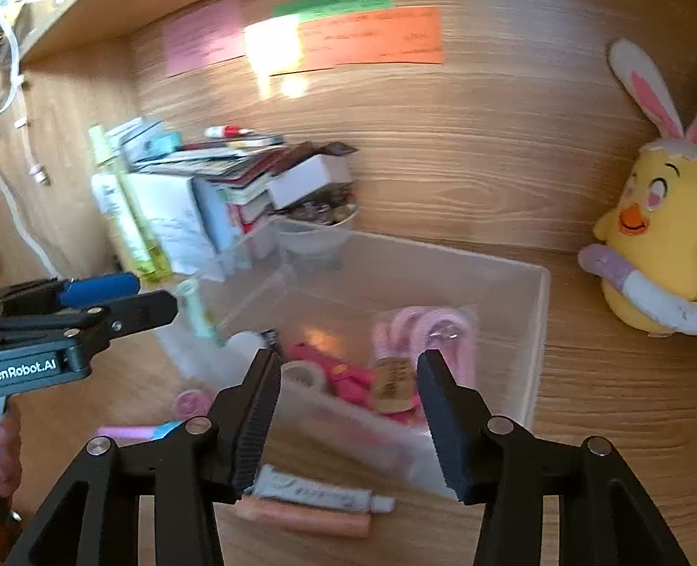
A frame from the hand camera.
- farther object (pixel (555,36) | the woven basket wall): No woven basket wall in view.
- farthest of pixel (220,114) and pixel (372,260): Pixel (220,114).
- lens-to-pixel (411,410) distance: 188 mm.
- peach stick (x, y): (302,516)
